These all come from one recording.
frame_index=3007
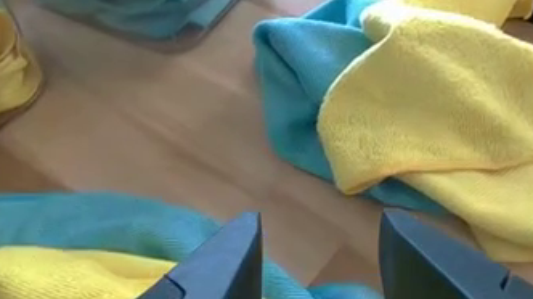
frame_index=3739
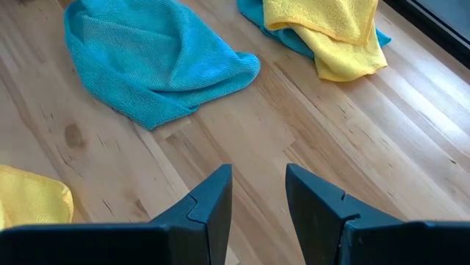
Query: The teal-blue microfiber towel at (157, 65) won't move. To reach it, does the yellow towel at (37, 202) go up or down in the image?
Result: Up.
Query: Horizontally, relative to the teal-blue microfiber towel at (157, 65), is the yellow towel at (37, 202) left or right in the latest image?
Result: Left.
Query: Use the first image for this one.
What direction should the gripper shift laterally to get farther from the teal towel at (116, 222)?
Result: Right.
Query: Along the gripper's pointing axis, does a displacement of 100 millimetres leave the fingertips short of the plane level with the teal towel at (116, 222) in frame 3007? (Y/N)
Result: Y.
